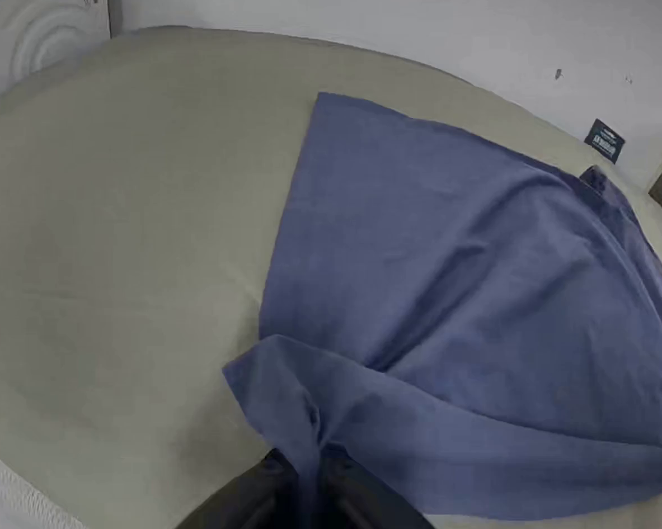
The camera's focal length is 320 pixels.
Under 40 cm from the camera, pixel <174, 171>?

Yep

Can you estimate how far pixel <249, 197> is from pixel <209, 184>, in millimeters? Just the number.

37

